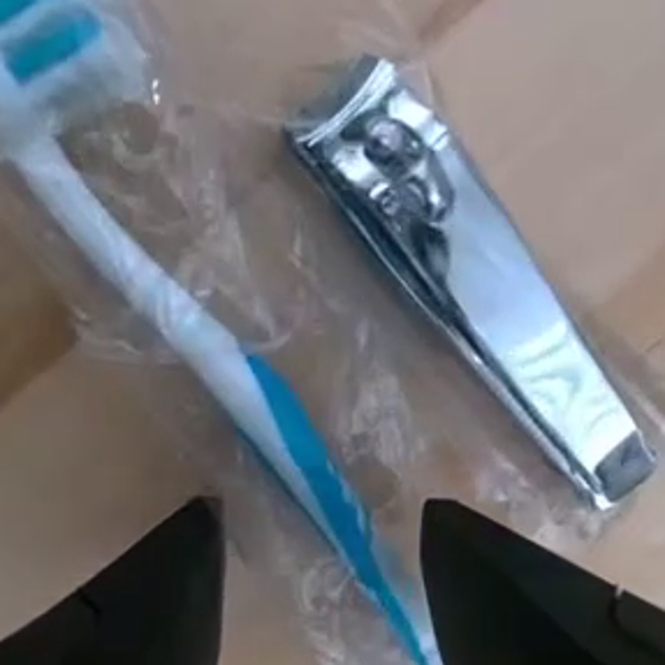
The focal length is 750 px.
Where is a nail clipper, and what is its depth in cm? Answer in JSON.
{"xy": [473, 272], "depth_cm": 10.2}
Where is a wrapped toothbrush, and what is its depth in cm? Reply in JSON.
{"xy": [186, 332], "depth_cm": 9.3}
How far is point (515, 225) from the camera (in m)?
0.105
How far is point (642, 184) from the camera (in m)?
0.111
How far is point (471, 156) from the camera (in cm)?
10.2
